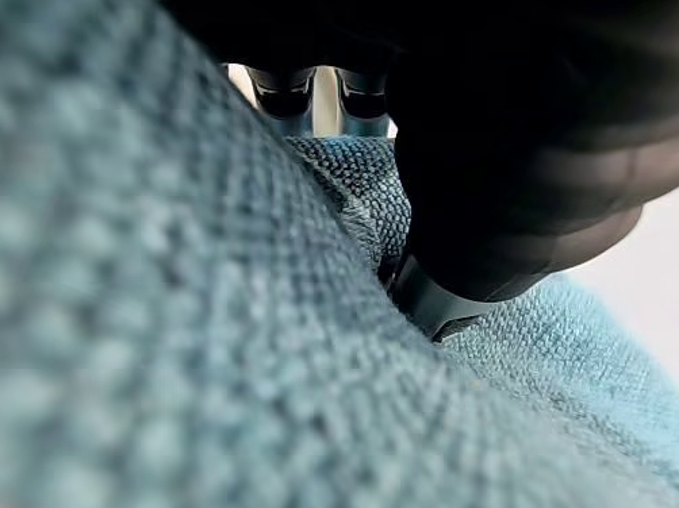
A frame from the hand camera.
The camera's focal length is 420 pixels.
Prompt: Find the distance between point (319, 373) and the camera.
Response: Around 4.9 cm.

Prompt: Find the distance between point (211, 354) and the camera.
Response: Around 4.3 cm.

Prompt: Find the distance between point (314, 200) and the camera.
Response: Around 6.7 cm.

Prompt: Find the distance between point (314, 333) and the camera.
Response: Around 5.2 cm.

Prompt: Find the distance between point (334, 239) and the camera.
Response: Around 6.7 cm.

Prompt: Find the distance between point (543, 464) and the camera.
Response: Around 6.1 cm.

